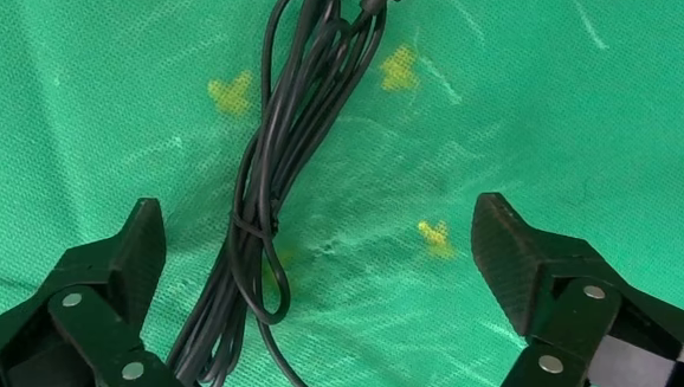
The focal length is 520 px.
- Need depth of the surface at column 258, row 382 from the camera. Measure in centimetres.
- 16.8 cm
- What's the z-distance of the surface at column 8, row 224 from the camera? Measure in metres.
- 0.145 m
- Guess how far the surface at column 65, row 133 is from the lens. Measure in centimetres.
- 14.7 cm
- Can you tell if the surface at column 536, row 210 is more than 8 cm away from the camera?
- Yes
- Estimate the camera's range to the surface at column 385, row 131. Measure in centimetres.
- 16.9 cm
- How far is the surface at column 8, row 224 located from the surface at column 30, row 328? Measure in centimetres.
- 6.9 cm
